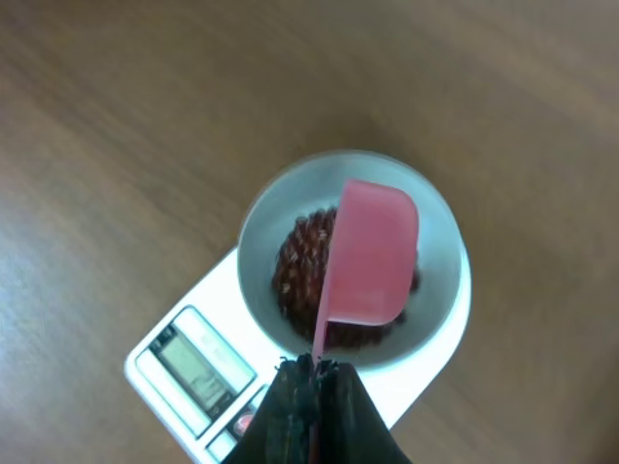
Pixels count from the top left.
| the point at (200,410) camera distance | 0.27 m |
| depth at the point at (556,273) | 0.30 m |
| depth reading for the point at (582,249) | 0.30 m |
| the point at (582,362) camera distance | 0.28 m |
| the point at (461,71) camera depth | 0.36 m |
| spatial distance the point at (582,362) to the point at (556,273) | 0.06 m |
